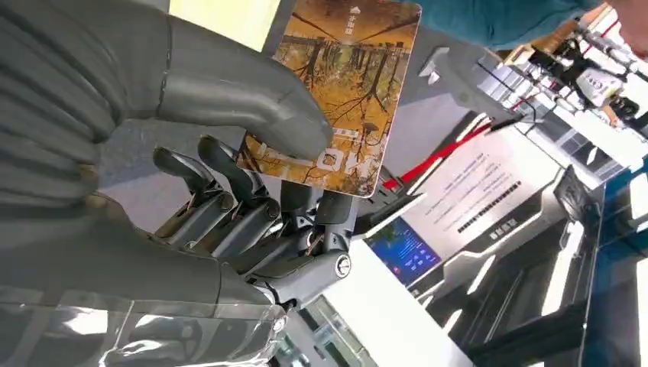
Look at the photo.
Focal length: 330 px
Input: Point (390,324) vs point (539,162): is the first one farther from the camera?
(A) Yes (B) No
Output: (B) No
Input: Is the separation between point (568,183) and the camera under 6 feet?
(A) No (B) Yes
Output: (A) No
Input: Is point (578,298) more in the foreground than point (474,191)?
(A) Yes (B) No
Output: (A) Yes
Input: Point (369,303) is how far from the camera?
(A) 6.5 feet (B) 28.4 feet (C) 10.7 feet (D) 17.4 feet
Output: (C) 10.7 feet
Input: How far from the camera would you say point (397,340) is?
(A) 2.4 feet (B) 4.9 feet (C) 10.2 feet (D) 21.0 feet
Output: (C) 10.2 feet
